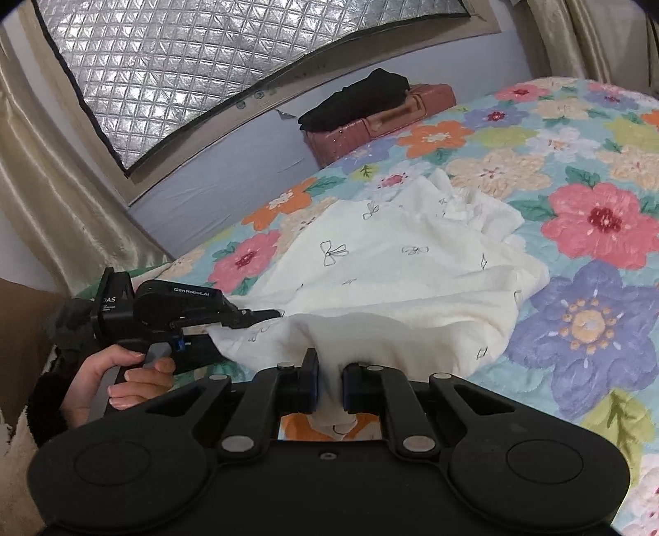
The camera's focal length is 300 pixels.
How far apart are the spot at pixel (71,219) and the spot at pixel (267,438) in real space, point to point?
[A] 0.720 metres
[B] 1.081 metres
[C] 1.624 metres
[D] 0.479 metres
[B] 1.081 metres
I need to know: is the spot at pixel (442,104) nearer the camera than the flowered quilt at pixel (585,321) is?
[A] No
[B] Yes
[A] No
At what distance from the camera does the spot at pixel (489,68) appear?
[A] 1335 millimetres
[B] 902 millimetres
[B] 902 millimetres
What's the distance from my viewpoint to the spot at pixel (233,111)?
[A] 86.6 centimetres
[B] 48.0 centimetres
[A] 86.6 centimetres
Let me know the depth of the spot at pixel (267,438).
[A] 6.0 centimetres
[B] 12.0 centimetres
[A] 6.0 centimetres
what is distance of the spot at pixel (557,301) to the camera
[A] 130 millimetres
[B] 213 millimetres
[B] 213 millimetres
